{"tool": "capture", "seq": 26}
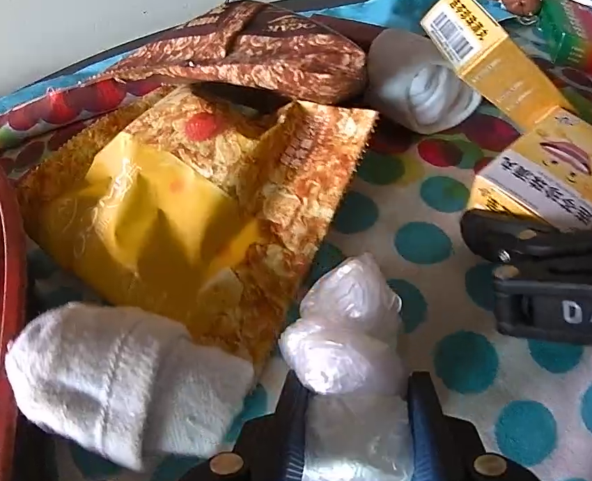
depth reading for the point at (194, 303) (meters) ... 0.150
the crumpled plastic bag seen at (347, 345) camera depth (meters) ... 0.103
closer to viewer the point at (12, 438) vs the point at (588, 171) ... point at (12, 438)
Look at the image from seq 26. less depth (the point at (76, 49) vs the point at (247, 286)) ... point at (247, 286)
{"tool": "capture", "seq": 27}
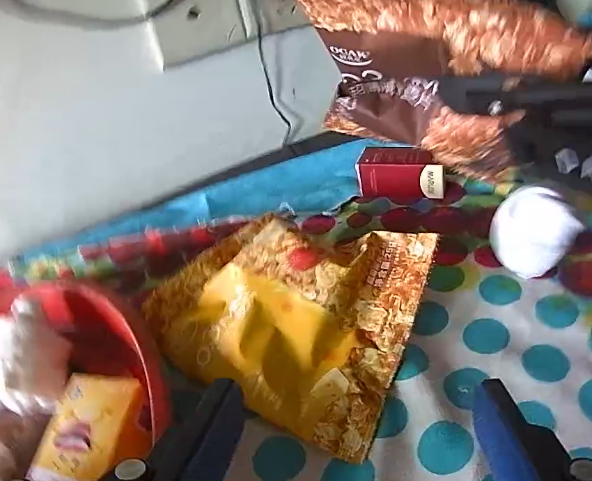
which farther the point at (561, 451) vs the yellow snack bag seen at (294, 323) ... yellow snack bag seen at (294, 323)
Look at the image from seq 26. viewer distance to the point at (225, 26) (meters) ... 0.153
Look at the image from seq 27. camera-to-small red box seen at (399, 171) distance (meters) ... 0.292
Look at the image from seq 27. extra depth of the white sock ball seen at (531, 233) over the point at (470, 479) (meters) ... 0.062
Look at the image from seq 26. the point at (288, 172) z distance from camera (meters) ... 0.172
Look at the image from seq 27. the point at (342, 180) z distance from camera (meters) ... 0.347
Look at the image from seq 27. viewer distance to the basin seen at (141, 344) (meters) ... 0.199
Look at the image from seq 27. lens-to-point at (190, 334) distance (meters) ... 0.218
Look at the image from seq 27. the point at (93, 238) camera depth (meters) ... 0.348
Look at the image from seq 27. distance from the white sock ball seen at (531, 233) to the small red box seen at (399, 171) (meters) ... 0.113
